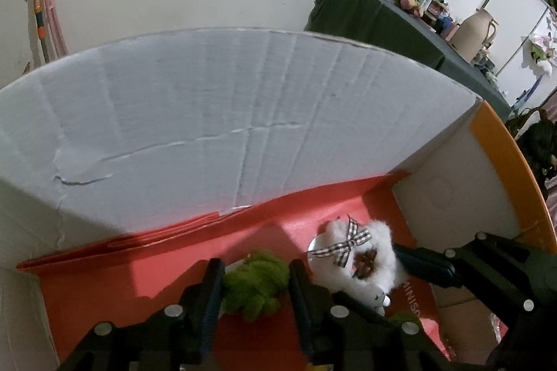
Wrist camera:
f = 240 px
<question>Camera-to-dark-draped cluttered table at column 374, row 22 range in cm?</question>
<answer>Approx. 62.1 centimetres.</answer>
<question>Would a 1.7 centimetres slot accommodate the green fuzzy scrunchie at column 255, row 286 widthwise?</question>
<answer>Nope.</answer>
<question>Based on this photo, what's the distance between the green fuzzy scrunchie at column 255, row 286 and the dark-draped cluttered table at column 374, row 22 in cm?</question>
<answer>Approx. 97.8 centimetres.</answer>
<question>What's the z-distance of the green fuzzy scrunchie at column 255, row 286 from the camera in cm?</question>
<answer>Approx. 10.3 centimetres.</answer>
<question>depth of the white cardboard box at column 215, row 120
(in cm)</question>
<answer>Approx. 6.6 centimetres.</answer>
